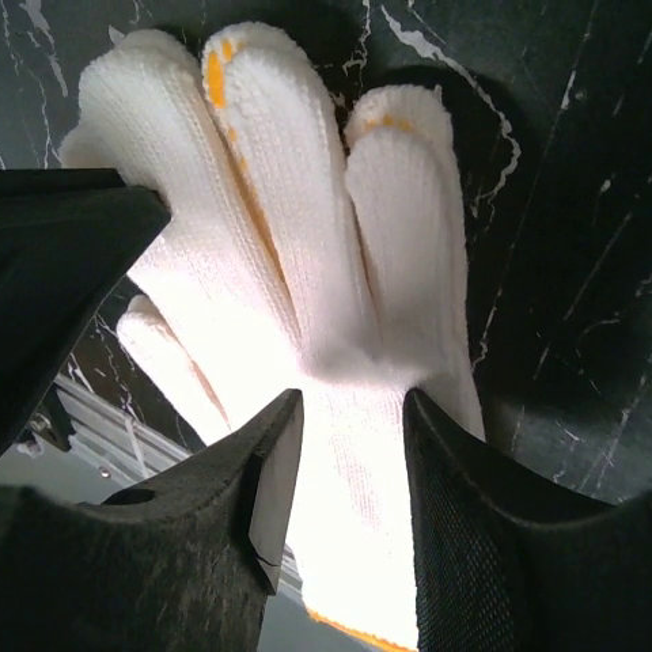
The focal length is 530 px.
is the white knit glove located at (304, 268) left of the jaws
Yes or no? yes
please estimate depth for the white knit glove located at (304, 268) 13.0 cm
